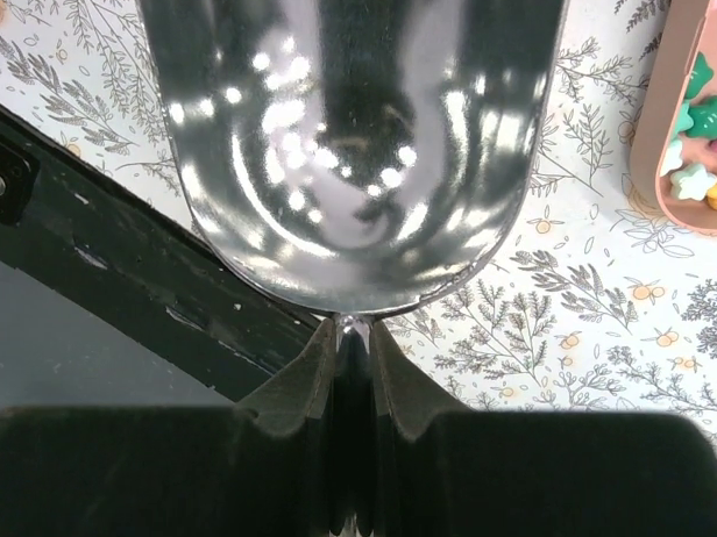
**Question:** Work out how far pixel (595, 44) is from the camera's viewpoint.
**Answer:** About 26.3 centimeters

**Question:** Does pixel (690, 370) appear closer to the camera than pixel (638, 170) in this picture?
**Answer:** Nope

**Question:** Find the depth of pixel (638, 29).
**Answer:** About 25.7 centimeters

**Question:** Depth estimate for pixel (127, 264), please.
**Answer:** About 38.3 centimeters

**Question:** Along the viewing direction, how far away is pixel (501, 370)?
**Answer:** About 37.4 centimeters

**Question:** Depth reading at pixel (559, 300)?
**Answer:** About 33.8 centimeters

